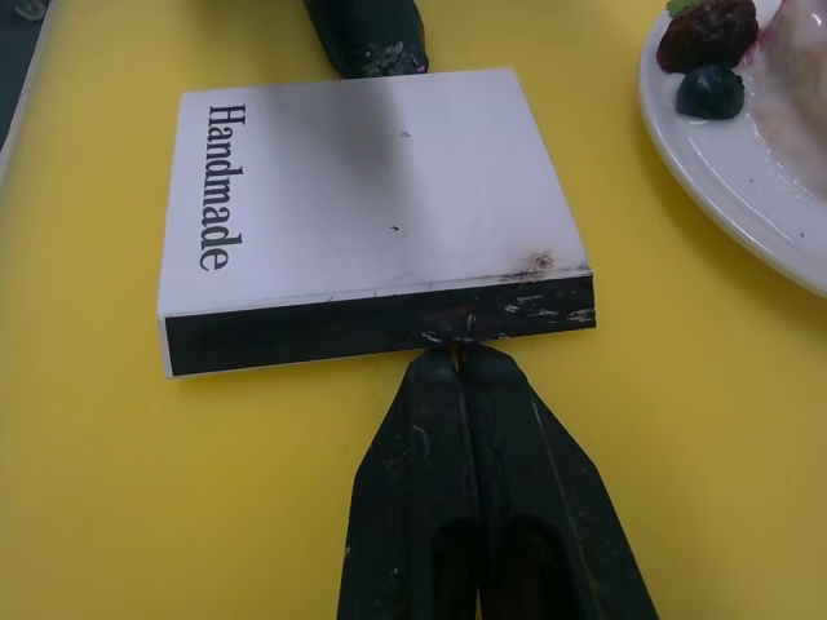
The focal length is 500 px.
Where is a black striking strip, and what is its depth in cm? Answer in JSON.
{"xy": [375, 331], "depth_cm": 9.8}
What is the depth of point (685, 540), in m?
0.088
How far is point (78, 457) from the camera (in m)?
0.093
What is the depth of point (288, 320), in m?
0.095
